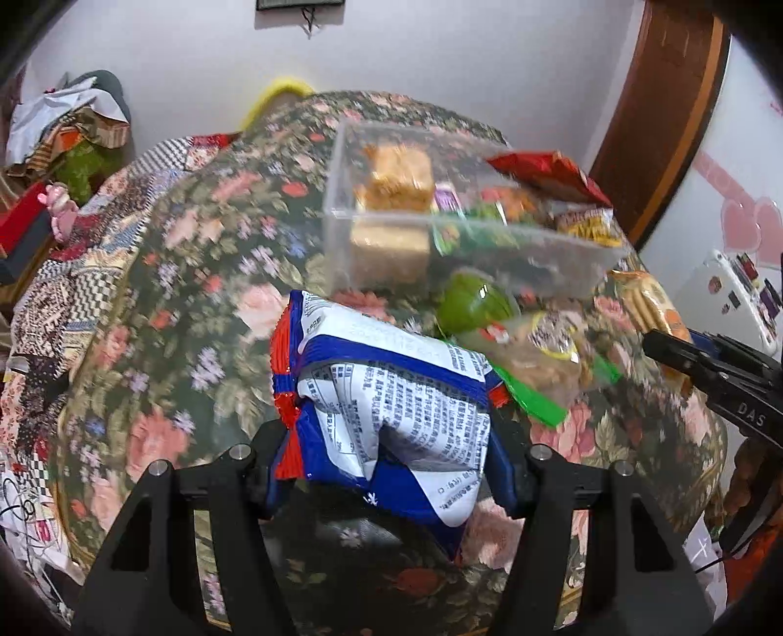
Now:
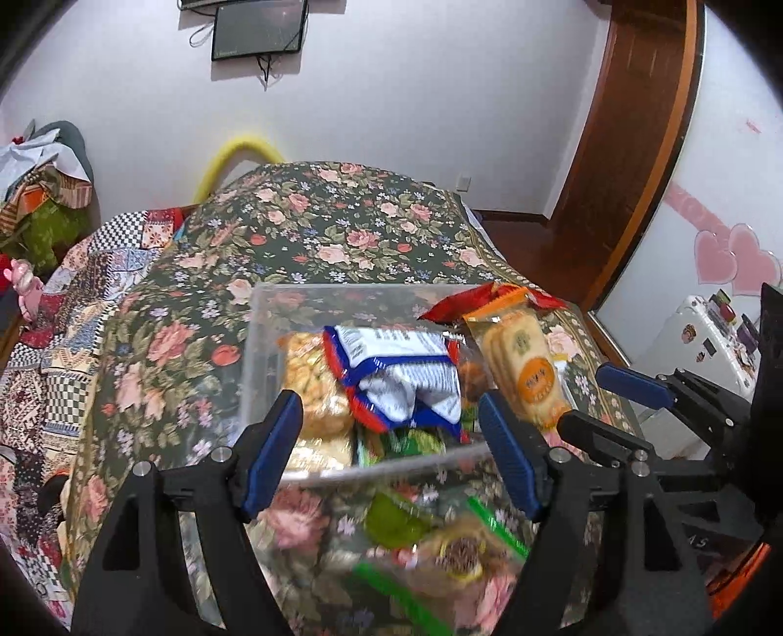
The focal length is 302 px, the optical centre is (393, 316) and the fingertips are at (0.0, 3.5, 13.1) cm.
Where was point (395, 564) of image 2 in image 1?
[487, 338]
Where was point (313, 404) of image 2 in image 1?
[398, 176]
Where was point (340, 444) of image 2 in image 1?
[416, 233]
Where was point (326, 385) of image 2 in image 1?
[410, 171]
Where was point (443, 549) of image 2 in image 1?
[534, 323]
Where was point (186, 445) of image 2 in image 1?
[244, 250]
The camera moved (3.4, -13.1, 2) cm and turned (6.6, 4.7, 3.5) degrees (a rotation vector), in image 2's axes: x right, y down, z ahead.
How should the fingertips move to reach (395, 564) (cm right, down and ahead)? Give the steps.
In image 1: (487, 338)
Lens distortion: too large to triangulate
Depth ~ 14.2 cm
Right of the camera ~ 0.1 cm
Down from the camera ~ 15.7 cm
From the fingertips = (right, down, depth) - fingertips = (0.1, 15.7, 14.2) - (0.0, 3.5, 13.1) = (0.1, 12.2, 1.1) cm
Would closing now pinch that exact spot? no
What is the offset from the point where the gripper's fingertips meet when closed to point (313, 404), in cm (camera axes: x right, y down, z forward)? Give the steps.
In image 1: (398, 176)
Lens distortion: too large to triangulate
Depth ~ 18.3 cm
Right of the camera ~ -5.1 cm
Down from the camera ~ 5.6 cm
From the fingertips = (right, down, depth) - fingertips = (-5.1, 5.6, 18.3) - (0.0, 3.5, 13.1) = (-5.1, 2.1, 5.2) cm
Would closing now pinch that exact spot? no
